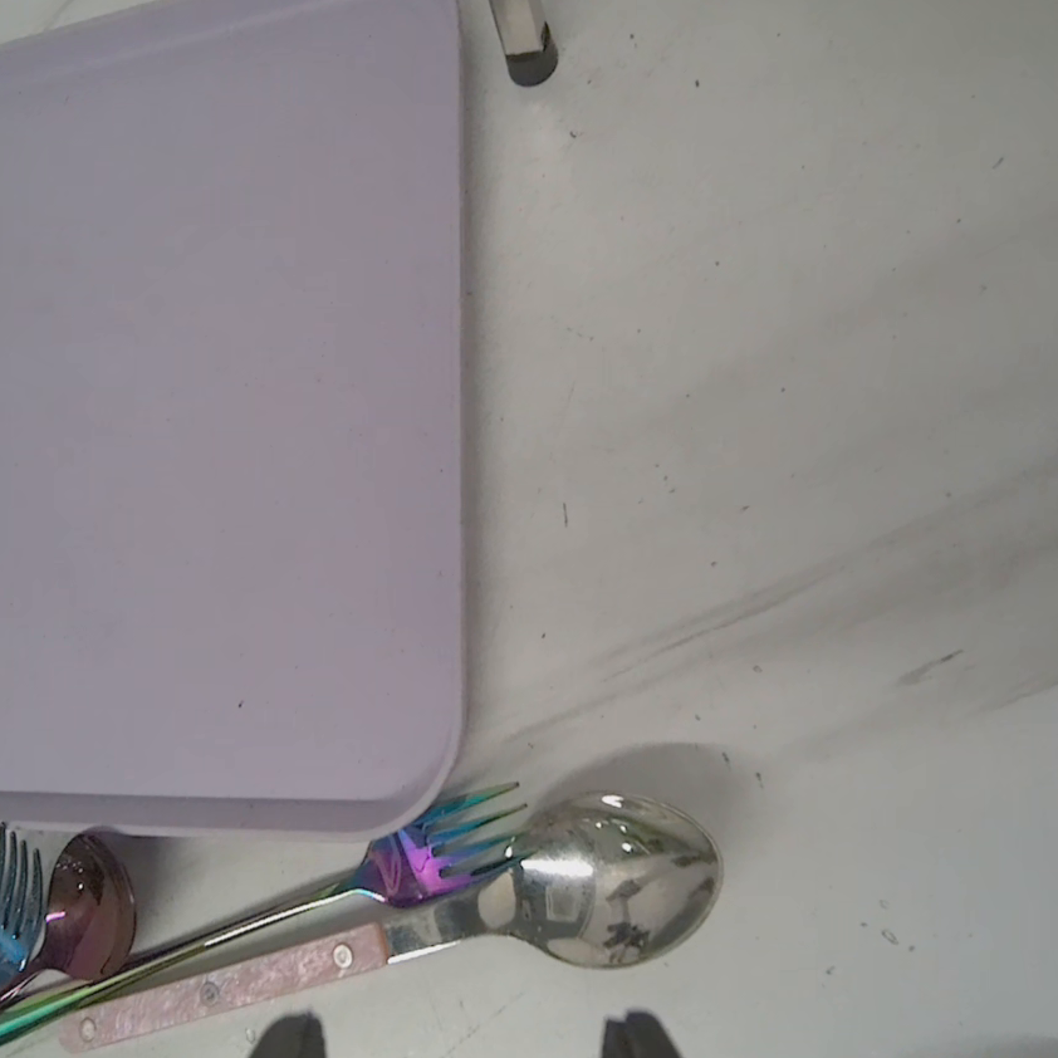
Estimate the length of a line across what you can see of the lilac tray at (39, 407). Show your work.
True span ≈ 27.6 cm
Opposite edges: (16, 818), (23, 40)
Span in the image = sqrt((23 - 16)^2 + (818 - 40)^2) = 778 px
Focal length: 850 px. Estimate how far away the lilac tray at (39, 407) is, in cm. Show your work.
Depth = focal length * true span / span in the image = 850 * 27.6 / 778 = 30.2 cm
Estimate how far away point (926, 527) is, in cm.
21.9
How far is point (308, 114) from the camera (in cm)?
29.1
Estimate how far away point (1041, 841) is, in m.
0.203
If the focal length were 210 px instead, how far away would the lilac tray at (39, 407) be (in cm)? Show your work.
Depth = focal length * true span / span in the image = 210 * 27.6 / 778 = 7.4 cm
